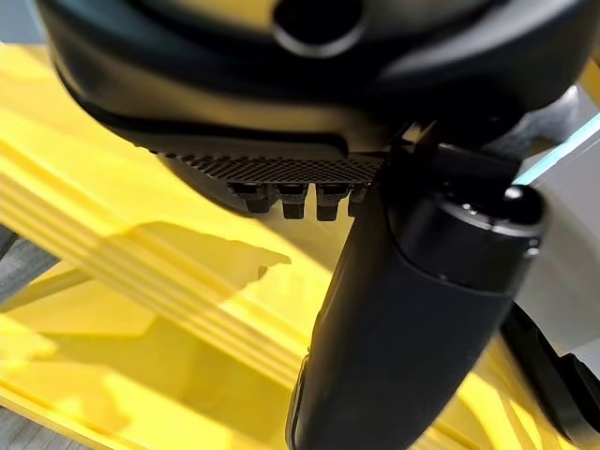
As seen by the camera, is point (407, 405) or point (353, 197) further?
point (353, 197)

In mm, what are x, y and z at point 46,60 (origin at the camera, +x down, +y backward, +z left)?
(-118, -188, 180)

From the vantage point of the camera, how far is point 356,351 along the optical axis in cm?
7.3

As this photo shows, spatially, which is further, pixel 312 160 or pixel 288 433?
pixel 288 433

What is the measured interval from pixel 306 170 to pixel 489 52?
0.148 feet

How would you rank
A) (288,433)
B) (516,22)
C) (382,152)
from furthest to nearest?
1. (288,433)
2. (382,152)
3. (516,22)

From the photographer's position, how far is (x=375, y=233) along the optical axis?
64 mm

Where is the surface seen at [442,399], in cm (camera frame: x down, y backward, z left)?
(4.2, -7.3, -3.3)

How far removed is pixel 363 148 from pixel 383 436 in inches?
3.14

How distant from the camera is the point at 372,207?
6.5 cm

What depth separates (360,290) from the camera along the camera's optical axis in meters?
0.068

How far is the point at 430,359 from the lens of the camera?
6.9 centimetres

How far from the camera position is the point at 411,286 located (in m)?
0.061

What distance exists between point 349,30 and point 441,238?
39 mm

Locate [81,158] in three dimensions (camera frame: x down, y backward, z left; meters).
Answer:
(-0.042, -0.154, 0.126)

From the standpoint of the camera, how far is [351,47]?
0.148 feet

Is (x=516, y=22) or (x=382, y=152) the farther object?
(x=382, y=152)

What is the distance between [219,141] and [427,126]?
0.043m

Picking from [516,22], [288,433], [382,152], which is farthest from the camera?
[288,433]

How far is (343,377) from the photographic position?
7.6cm

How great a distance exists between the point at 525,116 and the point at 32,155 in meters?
0.197

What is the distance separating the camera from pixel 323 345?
80 millimetres

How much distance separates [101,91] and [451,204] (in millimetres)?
70
